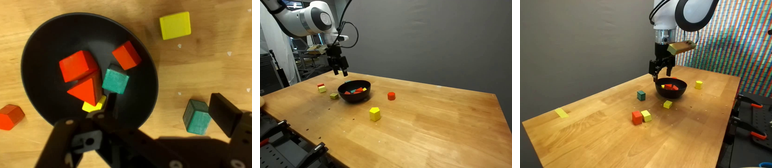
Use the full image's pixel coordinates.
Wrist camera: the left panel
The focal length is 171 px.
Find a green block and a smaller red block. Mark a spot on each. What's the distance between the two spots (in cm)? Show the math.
Green block: pixel (115, 81), depth ~ 24.7 cm
Smaller red block: pixel (127, 55), depth ~ 22.6 cm
Gap across the image ~ 3.8 cm
Depth gap = 24.7 - 22.6 = 2.1 cm
Total distance = sqrt(gap across the image**2 + depth gap**2) = sqrt(3.8**2 + 2.1**2) = 4.3 cm
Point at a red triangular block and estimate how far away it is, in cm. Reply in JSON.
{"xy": [84, 91], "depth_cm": 24.3}
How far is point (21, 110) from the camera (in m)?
0.32
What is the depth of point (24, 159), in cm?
37.0
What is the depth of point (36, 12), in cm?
24.8
